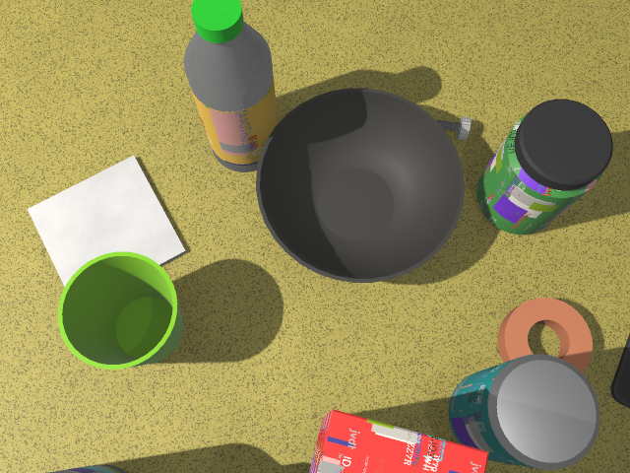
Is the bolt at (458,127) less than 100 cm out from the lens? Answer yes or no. Yes.
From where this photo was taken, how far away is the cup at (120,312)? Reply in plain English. The cup at (120,312) lies at roughly 51.0 cm from the camera.
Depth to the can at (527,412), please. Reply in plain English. The camera depth at the can at (527,412) is 37.7 cm.
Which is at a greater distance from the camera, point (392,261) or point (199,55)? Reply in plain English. Ranking point (392,261) and point (199,55) by depth, the farther comes out as point (392,261).
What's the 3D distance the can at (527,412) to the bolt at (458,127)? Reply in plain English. The can at (527,412) and the bolt at (458,127) sit about 26.0 cm from each other.
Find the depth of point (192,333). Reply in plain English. Point (192,333) has a depth from the camera of 51.0 cm.
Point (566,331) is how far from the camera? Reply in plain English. From the viewpoint of this photo, point (566,331) is 49.4 cm away.
